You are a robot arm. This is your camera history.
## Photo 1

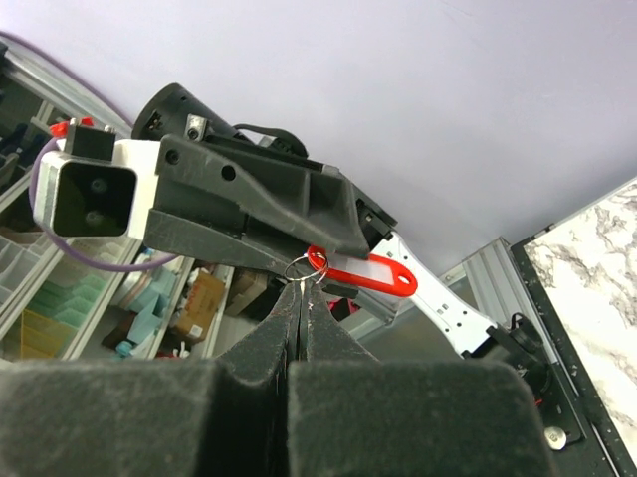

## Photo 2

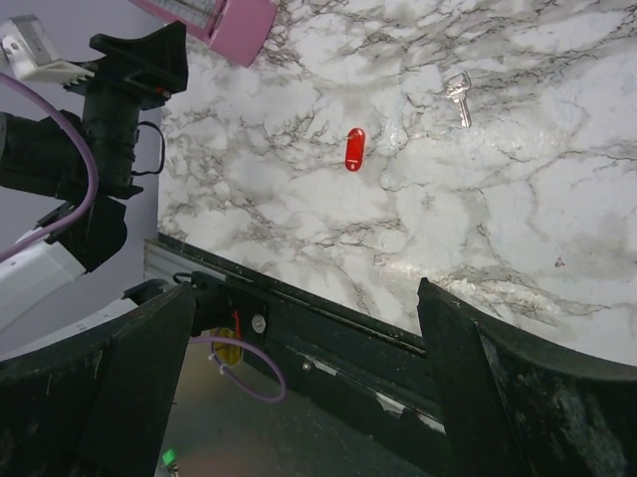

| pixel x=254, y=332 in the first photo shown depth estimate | 9.7cm |
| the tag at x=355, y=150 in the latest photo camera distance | 44.7cm |
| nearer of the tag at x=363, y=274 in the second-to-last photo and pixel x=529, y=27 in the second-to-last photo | the tag at x=363, y=274 in the second-to-last photo |
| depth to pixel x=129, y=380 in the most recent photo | 9.9cm |
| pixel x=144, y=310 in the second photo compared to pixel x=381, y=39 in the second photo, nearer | pixel x=144, y=310 in the second photo |
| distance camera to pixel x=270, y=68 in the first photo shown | 58.3cm |
